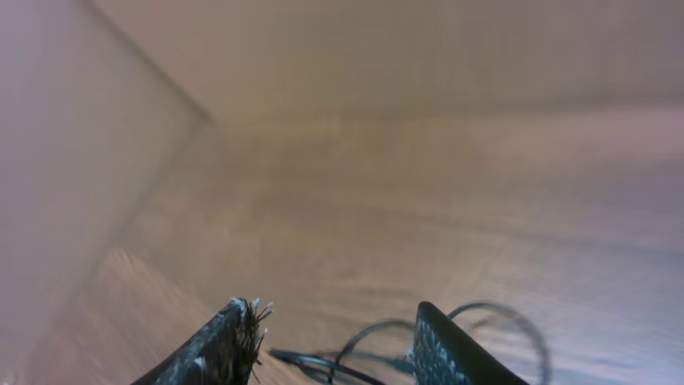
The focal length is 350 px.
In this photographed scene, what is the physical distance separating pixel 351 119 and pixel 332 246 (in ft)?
0.80

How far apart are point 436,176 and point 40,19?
822mm

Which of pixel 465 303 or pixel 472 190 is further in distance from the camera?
pixel 472 190

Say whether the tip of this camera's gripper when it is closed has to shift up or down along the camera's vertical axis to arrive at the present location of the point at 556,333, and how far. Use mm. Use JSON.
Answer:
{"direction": "down", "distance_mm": 83}

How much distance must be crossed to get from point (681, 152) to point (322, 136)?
1.511 ft

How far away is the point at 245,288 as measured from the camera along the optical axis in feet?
1.65

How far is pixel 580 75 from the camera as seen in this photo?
0.36 meters

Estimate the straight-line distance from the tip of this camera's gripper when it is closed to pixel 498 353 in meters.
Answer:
0.27

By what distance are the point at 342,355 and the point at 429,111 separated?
34.8 centimetres

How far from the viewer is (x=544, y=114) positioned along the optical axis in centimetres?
40.7

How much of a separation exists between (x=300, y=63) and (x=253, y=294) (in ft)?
1.17

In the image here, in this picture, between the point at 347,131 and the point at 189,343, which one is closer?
the point at 189,343

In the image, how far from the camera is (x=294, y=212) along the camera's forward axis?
21.28 inches

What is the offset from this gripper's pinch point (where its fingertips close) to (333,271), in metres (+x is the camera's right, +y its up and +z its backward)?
(-0.006, -0.066, -0.344)

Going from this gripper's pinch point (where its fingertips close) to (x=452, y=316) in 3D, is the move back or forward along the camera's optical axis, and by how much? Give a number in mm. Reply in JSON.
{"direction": "forward", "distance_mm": 240}

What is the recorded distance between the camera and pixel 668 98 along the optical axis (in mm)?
339

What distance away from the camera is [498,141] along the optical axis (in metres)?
0.42

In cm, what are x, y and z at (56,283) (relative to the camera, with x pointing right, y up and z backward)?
(-61.6, -20.3, -74.8)

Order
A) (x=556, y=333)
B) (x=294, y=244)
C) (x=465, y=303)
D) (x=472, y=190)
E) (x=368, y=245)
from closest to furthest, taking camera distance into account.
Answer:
(x=556, y=333)
(x=465, y=303)
(x=472, y=190)
(x=368, y=245)
(x=294, y=244)

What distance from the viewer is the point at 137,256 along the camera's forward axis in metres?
0.72

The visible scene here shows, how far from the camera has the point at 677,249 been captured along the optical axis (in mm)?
276

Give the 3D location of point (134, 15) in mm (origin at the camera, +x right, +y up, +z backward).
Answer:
(-393, 337, -659)

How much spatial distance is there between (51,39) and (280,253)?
66.8cm

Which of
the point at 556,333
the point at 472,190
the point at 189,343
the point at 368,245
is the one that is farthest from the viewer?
the point at 368,245

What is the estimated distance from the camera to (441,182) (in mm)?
429

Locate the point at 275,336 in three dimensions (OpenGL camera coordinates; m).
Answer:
(-0.079, -0.180, -0.429)

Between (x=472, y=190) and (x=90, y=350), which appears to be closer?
(x=472, y=190)
